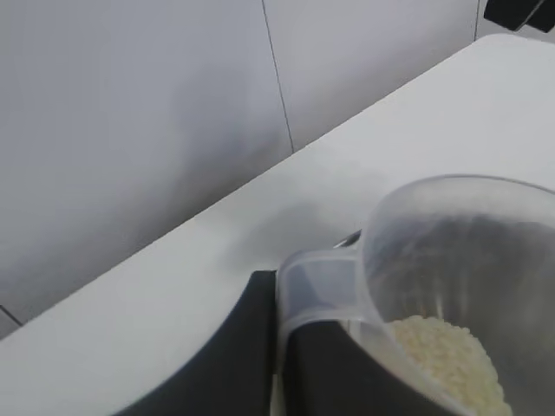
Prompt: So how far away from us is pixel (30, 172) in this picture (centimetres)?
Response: The camera is separated from pixel (30, 172) by 41.3 centimetres.

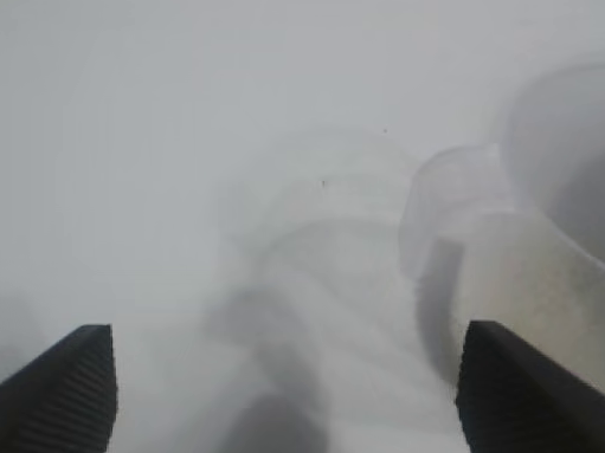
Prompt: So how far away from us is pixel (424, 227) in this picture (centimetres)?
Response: The camera is separated from pixel (424, 227) by 21.8 centimetres.

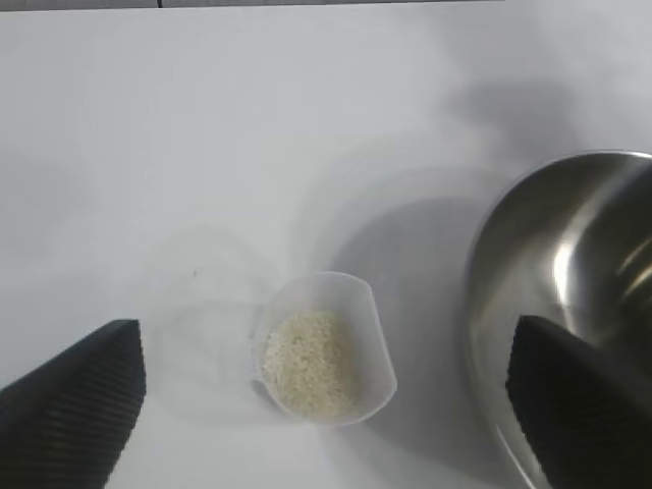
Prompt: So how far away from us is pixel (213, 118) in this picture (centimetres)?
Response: The camera is separated from pixel (213, 118) by 37.2 centimetres.

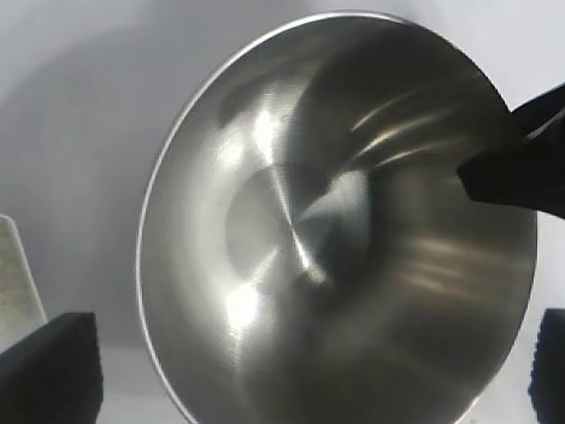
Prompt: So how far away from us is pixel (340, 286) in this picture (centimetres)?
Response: The camera is separated from pixel (340, 286) by 36.7 centimetres.

